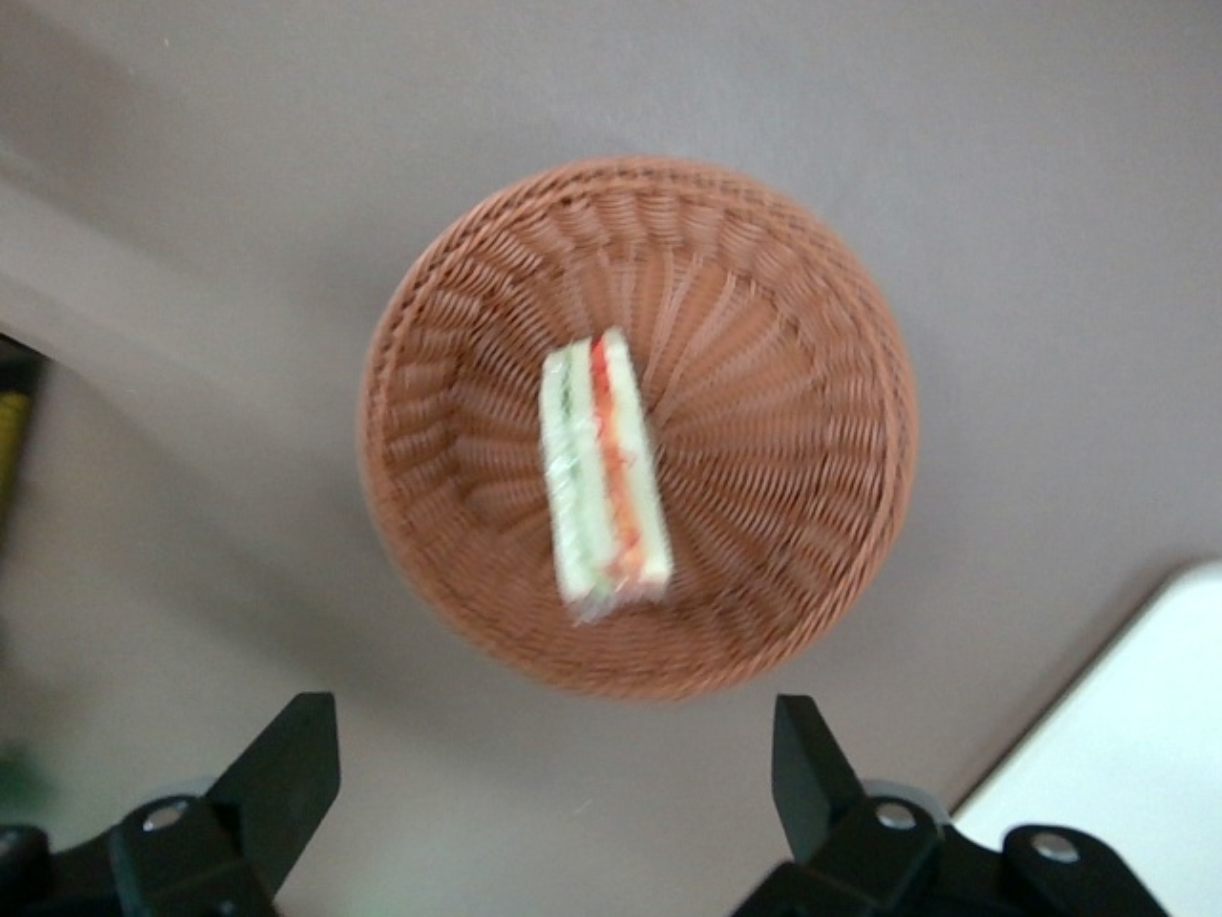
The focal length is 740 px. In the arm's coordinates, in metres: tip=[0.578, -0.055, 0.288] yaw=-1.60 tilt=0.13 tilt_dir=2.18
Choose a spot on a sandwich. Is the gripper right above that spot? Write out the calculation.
Sandwich: pixel (602, 486)
Spot straight below the gripper: (629, 483)
Error right in the picture: about -0.013 m
Error up in the picture: about -0.001 m
Picture right, in the arm's axes = (cos(yaw), sin(yaw)) = (cos(-1.60), sin(-1.60)) = (-0.029, -1.000)
Picture up, in the arm's axes = (-sin(yaw), cos(yaw)) = (1.000, -0.029)
Move = error right * picture right + error up * picture up = -0.013 * (-0.029, -1.000) + (-0.001) * (1.000, -0.029) = (-0.001, 0.013) m
Target = tip + move = (0.578, -0.055) + (-0.001, 0.013) = (0.577, -0.042) m
Distance to move = sqrt((-0.001)^2 + 0.013^2) = 0.013 m
Lined up (within 0.02 m)? 0.013 < 0.02, so yes
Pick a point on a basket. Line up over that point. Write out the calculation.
Basket: pixel (802, 381)
Spot straight below the gripper: (629, 483)
Error right in the picture: about 0.090 m
Error up in the picture: about 0.037 m
Picture right, in the arm's axes = (cos(yaw), sin(yaw)) = (cos(-1.60), sin(-1.60)) = (-0.029, -1.000)
Picture up, in the arm's axes = (-sin(yaw), cos(yaw)) = (1.000, -0.029)
Move = error right * picture right + error up * picture up = 0.090 * (-0.029, -1.000) + 0.037 * (1.000, -0.029) = (0.034, -0.091) m
Target = tip + move = (0.578, -0.055) + (0.034, -0.091) = (0.612, -0.146) m
Distance to move = sqrt(0.034^2 + (-0.091)^2) = 0.097 m
Lined up to begin with (within 0.02 m)? 0.097 >= 0.02, so no
